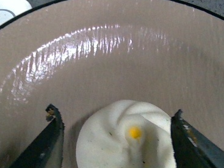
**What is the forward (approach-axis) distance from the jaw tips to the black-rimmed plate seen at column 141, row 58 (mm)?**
Approximately 88 mm.

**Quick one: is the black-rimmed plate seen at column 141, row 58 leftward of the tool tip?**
No.

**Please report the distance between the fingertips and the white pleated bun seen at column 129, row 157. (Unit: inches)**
Estimated at 0.8 in.

